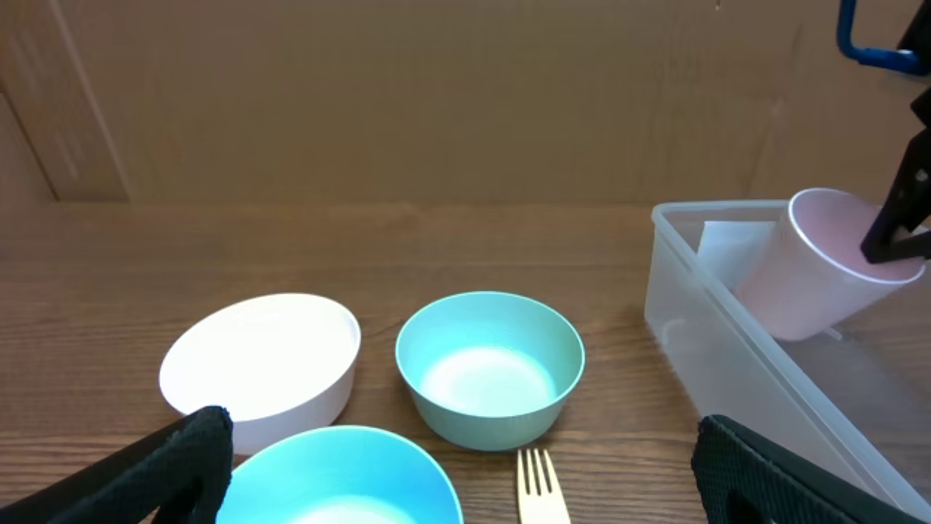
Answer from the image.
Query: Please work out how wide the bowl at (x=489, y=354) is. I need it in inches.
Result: 4.6in.
